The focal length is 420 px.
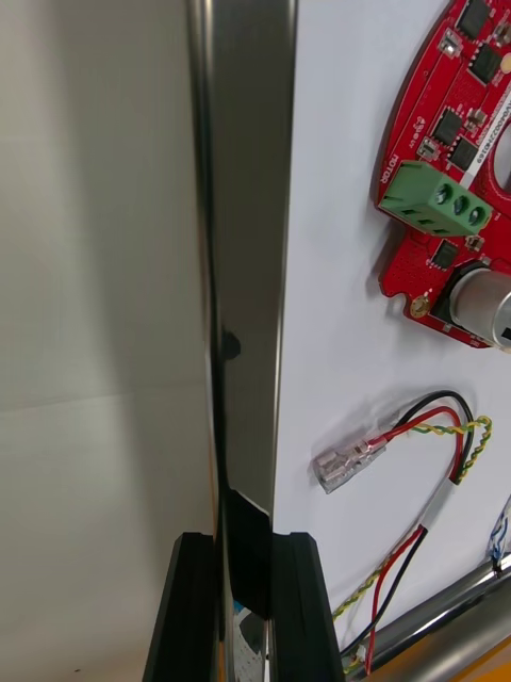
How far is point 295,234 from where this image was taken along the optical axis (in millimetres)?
113

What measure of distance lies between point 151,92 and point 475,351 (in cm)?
14.7

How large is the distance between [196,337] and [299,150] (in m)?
0.055

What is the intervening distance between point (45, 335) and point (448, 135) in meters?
0.118

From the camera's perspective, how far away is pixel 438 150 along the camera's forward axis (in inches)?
4.52

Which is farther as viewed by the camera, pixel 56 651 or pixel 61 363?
pixel 56 651

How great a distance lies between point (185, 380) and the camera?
12.3 cm

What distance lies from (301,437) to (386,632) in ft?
0.685

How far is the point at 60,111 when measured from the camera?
3.27 inches

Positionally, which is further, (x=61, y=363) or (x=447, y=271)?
(x=447, y=271)

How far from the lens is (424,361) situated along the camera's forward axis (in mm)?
158

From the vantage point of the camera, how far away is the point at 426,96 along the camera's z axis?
0.350 ft

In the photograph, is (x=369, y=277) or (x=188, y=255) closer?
(x=188, y=255)

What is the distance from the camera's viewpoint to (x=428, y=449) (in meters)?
0.187

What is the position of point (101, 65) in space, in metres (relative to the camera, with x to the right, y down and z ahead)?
(-0.029, -0.054, 0.082)

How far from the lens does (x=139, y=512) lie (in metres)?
0.141

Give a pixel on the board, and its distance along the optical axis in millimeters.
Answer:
(448, 140), 114 millimeters

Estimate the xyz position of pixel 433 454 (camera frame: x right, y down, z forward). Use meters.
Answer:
(0.086, 0.052, 0.191)
